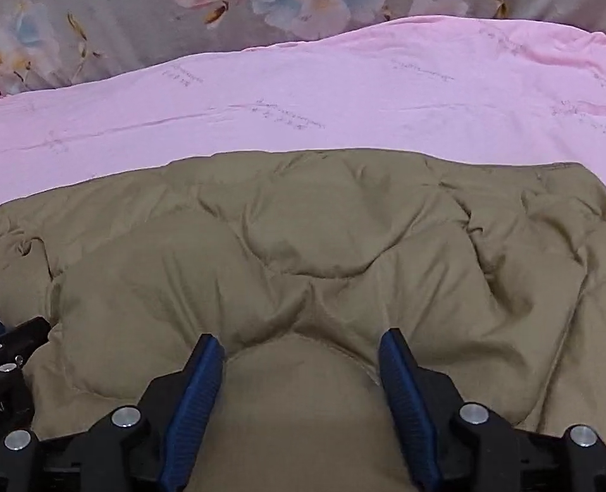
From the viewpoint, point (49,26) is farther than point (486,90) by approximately 6.0 in.
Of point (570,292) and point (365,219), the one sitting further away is point (365,219).
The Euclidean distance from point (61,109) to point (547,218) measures 28.4 in.
